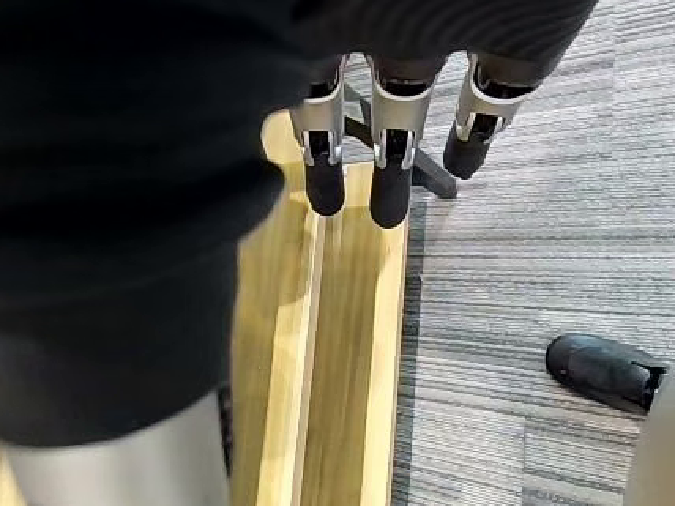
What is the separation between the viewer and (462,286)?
1.894 feet

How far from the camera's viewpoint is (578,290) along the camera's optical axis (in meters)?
0.508

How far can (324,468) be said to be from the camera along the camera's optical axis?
0.519 metres

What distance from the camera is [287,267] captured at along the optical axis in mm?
377

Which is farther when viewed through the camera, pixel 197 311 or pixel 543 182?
pixel 543 182

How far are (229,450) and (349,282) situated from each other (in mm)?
464

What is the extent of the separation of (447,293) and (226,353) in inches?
21.45

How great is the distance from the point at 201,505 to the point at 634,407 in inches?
20.20

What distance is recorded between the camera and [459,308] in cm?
57.6

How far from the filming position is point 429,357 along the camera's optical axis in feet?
1.935

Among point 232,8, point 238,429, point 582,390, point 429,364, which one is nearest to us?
point 232,8

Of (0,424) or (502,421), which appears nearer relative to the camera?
(0,424)

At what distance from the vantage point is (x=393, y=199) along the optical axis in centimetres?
17.4

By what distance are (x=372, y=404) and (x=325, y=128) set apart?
1.419ft

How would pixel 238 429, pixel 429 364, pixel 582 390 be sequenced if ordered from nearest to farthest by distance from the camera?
pixel 238 429, pixel 582 390, pixel 429 364

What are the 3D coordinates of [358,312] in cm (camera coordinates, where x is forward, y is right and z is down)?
(52.9, 2.4, 6.7)

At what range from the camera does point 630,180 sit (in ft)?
1.617

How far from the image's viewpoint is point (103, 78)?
0.137 ft

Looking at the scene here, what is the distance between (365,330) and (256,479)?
0.206 metres

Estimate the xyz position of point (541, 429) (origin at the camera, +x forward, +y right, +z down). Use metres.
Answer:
(0.513, 0.222, 0.192)

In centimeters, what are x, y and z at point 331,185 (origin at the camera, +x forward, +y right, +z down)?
(15.7, -0.2, -2.3)

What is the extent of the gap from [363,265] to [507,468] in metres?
0.277

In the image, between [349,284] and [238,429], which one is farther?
[349,284]
